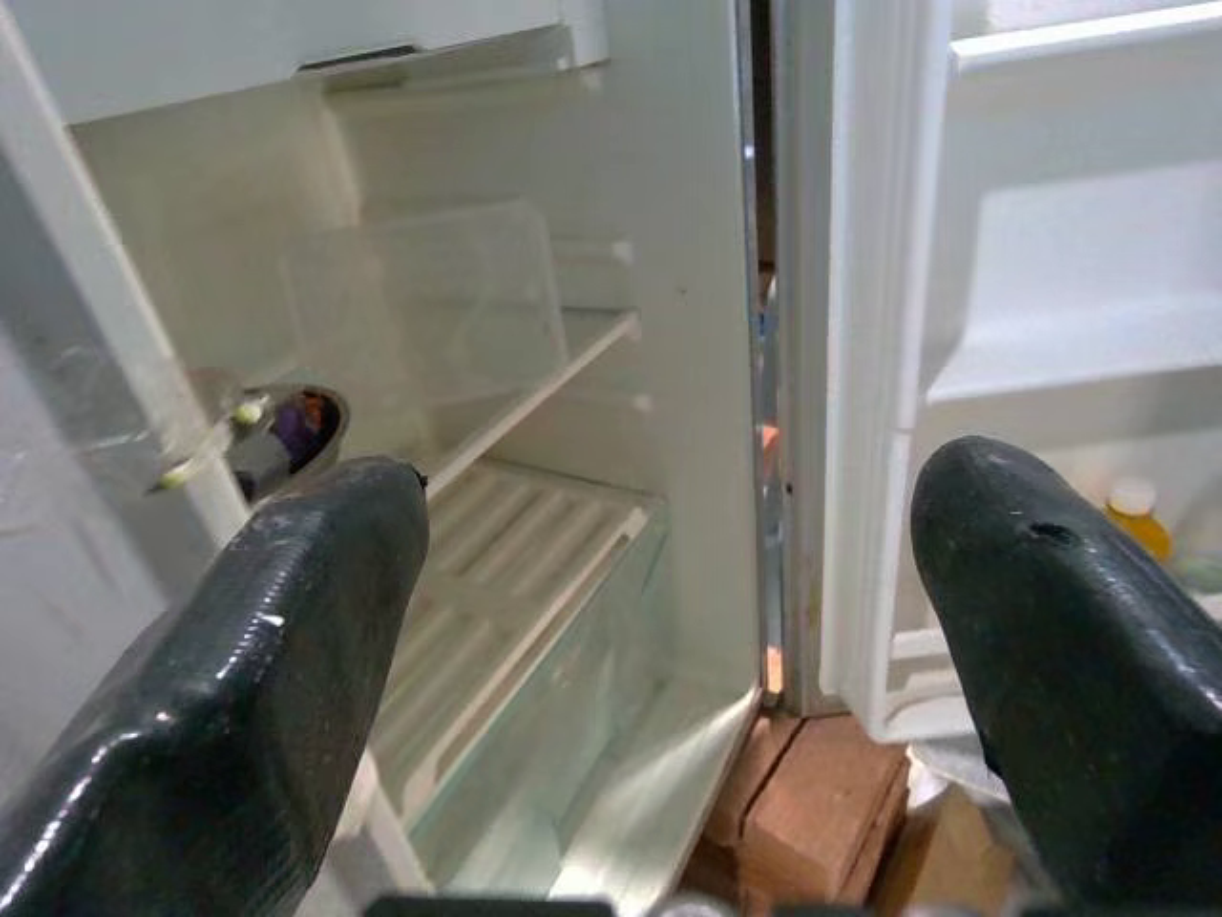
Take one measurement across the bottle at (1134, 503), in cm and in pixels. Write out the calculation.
Real size ≈ 6.1 cm
Opposite edges: (1114, 486), (1169, 534)
Size in the image = √((1169 − 1114)² + (534 − 486)²) = 73 px
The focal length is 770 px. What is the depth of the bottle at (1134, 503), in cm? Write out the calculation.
Depth = focal length × real size / size in the image = 770 × 6.1 / 73 = 64.3 cm
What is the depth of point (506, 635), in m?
0.552
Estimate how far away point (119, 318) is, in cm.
18.2
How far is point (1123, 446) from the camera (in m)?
0.611
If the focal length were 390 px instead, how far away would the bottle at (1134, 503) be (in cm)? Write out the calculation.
Depth = focal length × real size / size in the image = 390 × 6.1 / 73 = 32.6 cm
